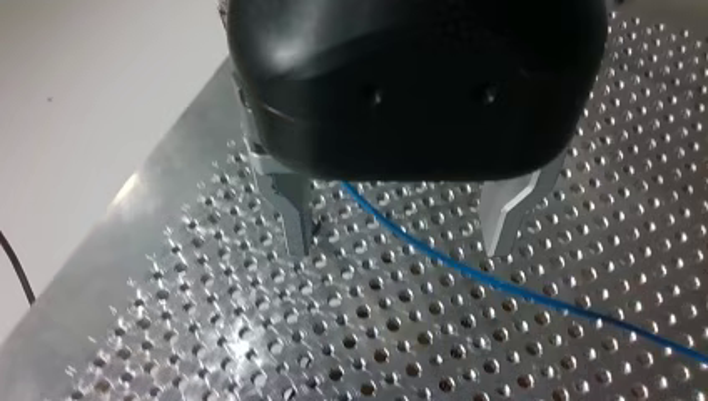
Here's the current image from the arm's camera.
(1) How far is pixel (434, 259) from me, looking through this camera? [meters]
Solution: Depth: 0.328 m.
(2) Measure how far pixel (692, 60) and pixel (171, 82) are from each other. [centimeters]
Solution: That's roughly 42.5 cm.
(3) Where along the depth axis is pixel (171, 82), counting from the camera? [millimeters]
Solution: It's roughly 418 mm from the lens.
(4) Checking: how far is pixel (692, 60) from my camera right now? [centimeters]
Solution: Estimated at 41.2 cm.
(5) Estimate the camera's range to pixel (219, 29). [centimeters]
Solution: 45.2 cm from the camera.
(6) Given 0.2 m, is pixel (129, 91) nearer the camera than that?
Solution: No.
